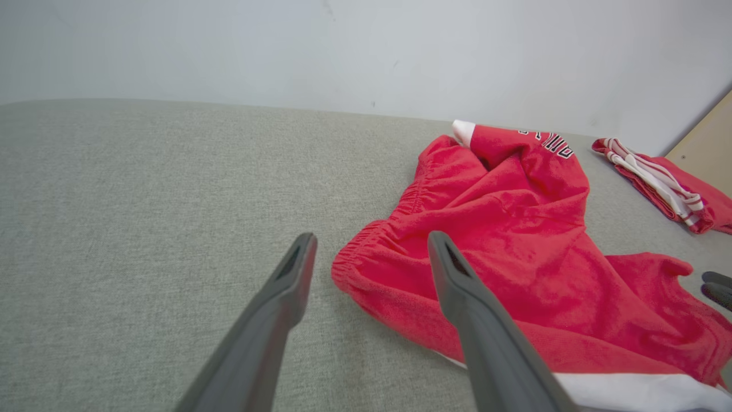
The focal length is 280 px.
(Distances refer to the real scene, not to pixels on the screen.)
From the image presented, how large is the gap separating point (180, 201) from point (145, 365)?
4.18 inches

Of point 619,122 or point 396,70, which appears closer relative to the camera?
point 396,70

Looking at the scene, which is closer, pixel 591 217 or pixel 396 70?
pixel 591 217

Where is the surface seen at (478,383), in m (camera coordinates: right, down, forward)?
(0.027, 0.043, 0.063)

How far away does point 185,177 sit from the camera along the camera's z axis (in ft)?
0.698

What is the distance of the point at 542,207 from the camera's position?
215mm

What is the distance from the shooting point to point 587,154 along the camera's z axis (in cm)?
42.1

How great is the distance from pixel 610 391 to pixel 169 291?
238 mm

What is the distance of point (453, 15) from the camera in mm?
544

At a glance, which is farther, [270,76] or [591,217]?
[270,76]

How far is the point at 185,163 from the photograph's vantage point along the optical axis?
0.738 ft

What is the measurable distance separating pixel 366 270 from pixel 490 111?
0.726 meters

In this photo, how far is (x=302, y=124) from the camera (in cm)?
30.7

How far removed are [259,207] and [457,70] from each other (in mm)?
594

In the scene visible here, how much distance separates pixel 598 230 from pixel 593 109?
0.738m

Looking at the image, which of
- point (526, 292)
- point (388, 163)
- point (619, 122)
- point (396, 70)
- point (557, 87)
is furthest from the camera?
point (619, 122)

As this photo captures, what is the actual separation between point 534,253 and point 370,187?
0.128 metres

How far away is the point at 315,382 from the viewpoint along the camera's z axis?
13.3cm

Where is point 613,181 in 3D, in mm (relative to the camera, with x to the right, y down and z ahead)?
(340, -21, 367)

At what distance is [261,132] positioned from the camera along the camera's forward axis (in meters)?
0.279

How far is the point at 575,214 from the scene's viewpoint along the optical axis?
0.711ft

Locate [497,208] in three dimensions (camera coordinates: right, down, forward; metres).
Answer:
(0.097, 0.009, 0.201)

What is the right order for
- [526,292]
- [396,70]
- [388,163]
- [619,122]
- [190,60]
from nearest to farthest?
[526,292], [388,163], [190,60], [396,70], [619,122]
